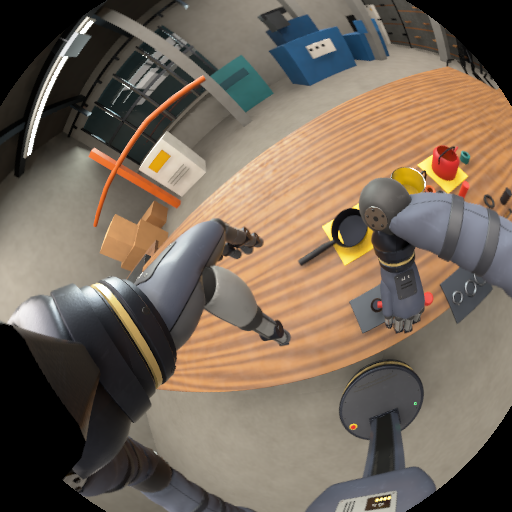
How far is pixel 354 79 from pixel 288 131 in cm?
219.0

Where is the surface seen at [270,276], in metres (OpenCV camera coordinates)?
(0.051, 0.073, 0.628)

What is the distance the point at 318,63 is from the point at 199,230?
16.209 feet

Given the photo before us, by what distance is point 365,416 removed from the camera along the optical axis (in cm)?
58.8

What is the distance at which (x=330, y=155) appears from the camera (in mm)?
648

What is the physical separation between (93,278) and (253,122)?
16.447ft

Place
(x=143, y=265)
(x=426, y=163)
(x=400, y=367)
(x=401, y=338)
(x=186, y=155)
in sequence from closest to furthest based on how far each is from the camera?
1. (x=401, y=338)
2. (x=426, y=163)
3. (x=400, y=367)
4. (x=143, y=265)
5. (x=186, y=155)

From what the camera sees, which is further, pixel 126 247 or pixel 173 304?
pixel 126 247

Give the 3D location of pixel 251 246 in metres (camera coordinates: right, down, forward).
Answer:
(-0.005, -0.011, 0.206)

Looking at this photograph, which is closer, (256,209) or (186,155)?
(256,209)

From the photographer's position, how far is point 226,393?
1.438 m

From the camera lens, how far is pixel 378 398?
602 millimetres

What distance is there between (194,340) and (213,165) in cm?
359.4

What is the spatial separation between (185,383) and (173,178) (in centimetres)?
382.5

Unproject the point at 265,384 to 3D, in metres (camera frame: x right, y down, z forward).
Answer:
(0.031, 0.426, 0.485)

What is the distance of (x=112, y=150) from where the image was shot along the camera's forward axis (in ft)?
13.757

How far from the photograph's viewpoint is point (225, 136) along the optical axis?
12.508 feet

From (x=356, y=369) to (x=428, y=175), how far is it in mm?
1224

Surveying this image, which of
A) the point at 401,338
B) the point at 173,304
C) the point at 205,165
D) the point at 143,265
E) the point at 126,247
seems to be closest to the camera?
the point at 173,304

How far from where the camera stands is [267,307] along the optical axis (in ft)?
1.941

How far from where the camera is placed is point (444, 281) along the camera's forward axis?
27.7cm

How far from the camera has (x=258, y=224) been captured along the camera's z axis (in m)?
0.753

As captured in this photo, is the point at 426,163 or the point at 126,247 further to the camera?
the point at 126,247
